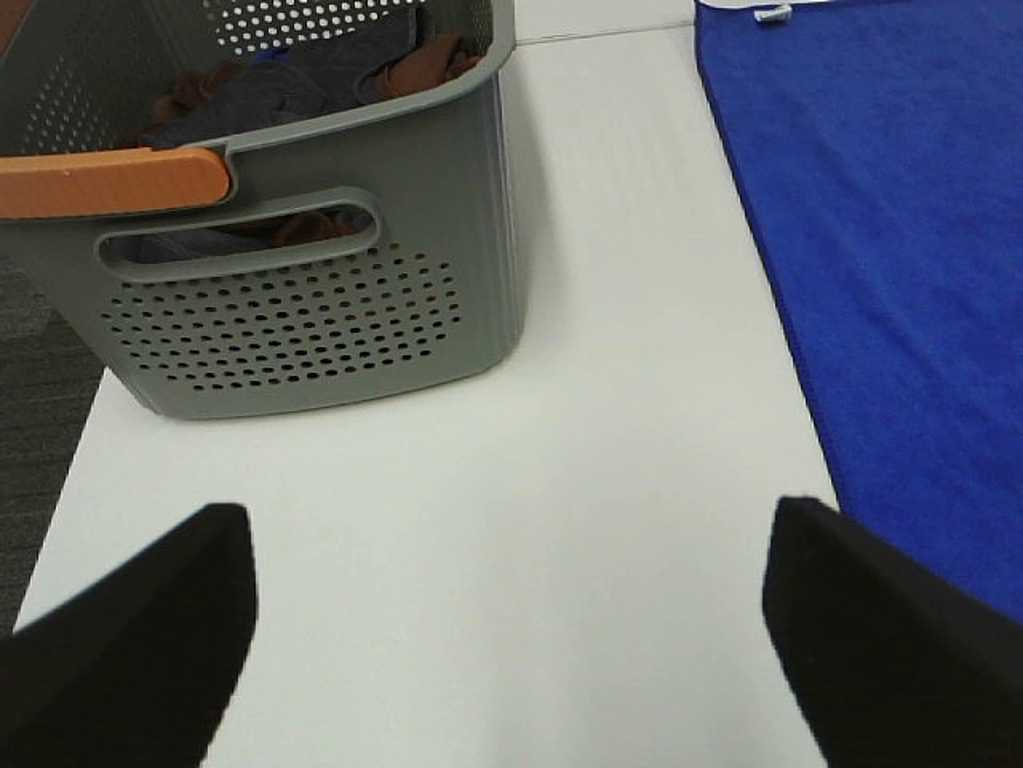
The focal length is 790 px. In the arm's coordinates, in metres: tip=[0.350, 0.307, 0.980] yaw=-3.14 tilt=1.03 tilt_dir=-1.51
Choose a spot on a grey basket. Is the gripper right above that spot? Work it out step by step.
Grey basket: pixel (406, 304)
Where the gripper would land: below the image
Gap right in the image ≈ -0.065 m
Gap up in the image ≈ 0.209 m
Image right, in the arm's axes = (cos(yaw), sin(yaw)) = (cos(-3.14), sin(-3.14)) = (-1.000, -0.002)
Image up, in the arm's axes = (-sin(yaw), cos(yaw)) = (0.002, -1.000)
Move = gap right × image right + gap up × image up = -0.065 × (-1.000, -0.002) + 0.209 × (0.002, -1.000) = (0.065, -0.209) m
Target = tip + move = (0.350, 0.307) + (0.065, -0.209) = (0.415, 0.098) m
Distance to move = √(0.065² + (-0.209)²) = 0.219 m
Lined up (within 0.02 m)? 0.219 ≥ 0.02, so no
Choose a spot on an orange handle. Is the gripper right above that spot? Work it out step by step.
Orange handle: pixel (122, 180)
Where the gripper would land: below the image
Gap right in the image ≈ -0.152 m
Gap up in the image ≈ 0.186 m
Image right, in the arm's axes = (cos(yaw), sin(yaw)) = (cos(-3.14), sin(-3.14)) = (-1.000, -0.002)
Image up, in the arm's axes = (-sin(yaw), cos(yaw)) = (0.002, -1.000)
Move = gap right × image right + gap up × image up = -0.152 × (-1.000, -0.002) + 0.186 × (0.002, -1.000) = (0.152, -0.186) m
Target = tip + move = (0.350, 0.307) + (0.152, -0.186) = (0.502, 0.121) m
Distance to move = √(0.152² + (-0.186)²) = 0.240 m
Lined up (within 0.02 m)? 0.240 ≥ 0.02, so no
